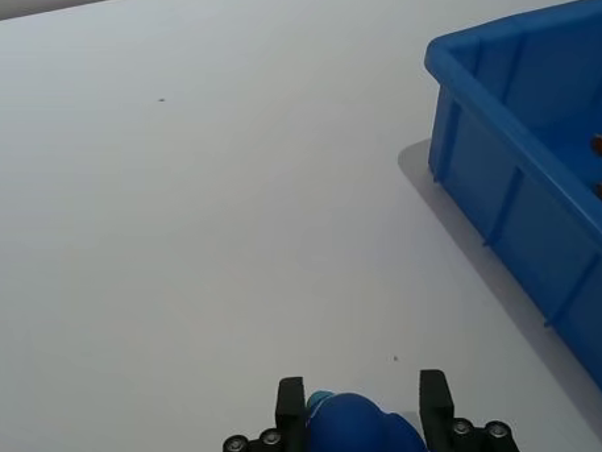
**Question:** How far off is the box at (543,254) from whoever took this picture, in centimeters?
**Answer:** 20.2

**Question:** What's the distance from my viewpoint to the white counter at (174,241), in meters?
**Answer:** 0.250

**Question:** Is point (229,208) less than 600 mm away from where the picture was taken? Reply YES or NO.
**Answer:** YES

